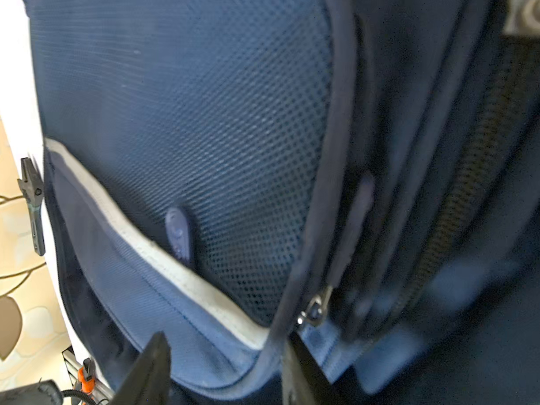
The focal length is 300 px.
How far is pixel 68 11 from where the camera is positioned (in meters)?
0.127

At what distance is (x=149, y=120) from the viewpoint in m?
0.110

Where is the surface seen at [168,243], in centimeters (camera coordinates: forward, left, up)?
(12.3, 4.4, -1.6)

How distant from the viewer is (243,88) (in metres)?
0.081

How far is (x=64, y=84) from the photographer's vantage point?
15.2 centimetres

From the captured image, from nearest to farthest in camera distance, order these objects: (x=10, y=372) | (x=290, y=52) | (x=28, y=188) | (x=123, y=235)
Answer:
(x=290, y=52), (x=123, y=235), (x=28, y=188), (x=10, y=372)

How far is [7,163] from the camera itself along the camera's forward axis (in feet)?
1.706

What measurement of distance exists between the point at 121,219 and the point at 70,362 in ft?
2.144

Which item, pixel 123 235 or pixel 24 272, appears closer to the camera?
pixel 123 235

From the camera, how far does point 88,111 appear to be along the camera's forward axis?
141mm

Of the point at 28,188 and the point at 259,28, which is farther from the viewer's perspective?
the point at 28,188

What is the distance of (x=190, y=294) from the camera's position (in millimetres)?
118

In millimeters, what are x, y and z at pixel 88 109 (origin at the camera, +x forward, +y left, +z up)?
(140, 95, 46)

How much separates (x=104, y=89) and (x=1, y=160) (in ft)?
1.973

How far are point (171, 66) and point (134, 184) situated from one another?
5.8 centimetres

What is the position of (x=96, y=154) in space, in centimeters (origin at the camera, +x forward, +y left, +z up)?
(14.7, 9.4, 2.4)

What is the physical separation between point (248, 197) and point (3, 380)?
0.735 meters

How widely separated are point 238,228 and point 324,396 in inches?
1.94

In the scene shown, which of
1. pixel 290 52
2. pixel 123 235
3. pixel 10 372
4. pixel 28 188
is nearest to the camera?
pixel 290 52

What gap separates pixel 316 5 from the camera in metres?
0.064

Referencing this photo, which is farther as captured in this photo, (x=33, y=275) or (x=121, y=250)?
(x=33, y=275)

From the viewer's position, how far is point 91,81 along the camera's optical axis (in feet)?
0.428

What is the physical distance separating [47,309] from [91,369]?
186 mm
